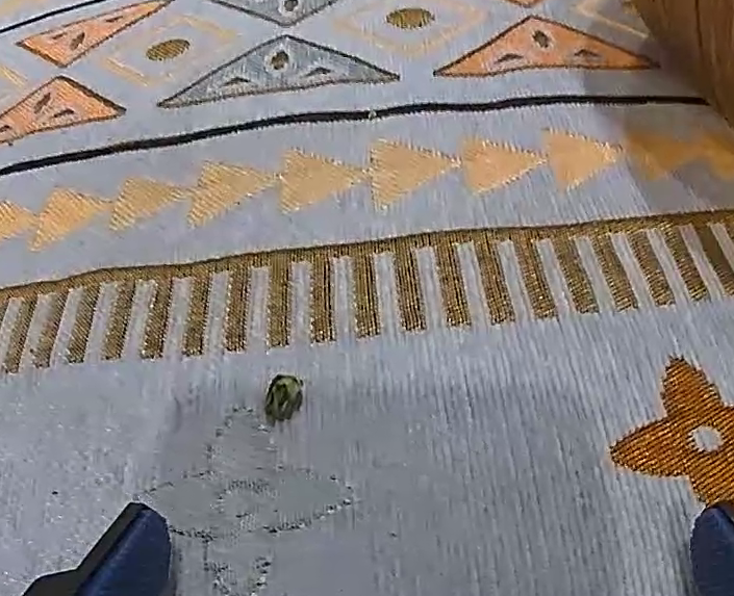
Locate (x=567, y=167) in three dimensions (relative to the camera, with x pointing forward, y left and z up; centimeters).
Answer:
(18.4, -6.0, 4.0)

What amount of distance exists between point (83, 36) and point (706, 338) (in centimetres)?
28.2

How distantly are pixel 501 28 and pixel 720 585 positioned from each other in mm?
216

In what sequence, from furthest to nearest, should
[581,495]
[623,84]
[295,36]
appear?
1. [295,36]
2. [623,84]
3. [581,495]

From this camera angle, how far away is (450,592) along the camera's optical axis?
0.111 metres

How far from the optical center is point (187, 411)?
0.141 metres

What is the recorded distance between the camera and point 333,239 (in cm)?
17.1

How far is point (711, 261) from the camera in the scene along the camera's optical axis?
15.7 centimetres

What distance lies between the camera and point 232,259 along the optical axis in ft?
0.556

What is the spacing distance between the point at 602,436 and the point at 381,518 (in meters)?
0.050

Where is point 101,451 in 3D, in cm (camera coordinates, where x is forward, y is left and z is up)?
(13.5, 6.1, -3.4)

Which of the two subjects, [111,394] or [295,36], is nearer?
[111,394]

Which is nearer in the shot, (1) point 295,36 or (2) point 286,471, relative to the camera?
(2) point 286,471

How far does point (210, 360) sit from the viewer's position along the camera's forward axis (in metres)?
0.149

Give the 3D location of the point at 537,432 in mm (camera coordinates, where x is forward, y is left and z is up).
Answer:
(131, -36, -28)

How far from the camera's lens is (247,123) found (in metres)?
0.208

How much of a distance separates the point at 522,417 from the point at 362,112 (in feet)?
0.391

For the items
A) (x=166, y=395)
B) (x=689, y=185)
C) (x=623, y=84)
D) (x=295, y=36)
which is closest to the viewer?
(x=166, y=395)

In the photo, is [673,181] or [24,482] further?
[673,181]

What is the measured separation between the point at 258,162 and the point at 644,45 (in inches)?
6.24

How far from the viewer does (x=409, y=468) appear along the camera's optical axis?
12.8 cm

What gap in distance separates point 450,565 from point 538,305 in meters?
0.067

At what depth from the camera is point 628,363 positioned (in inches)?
5.48
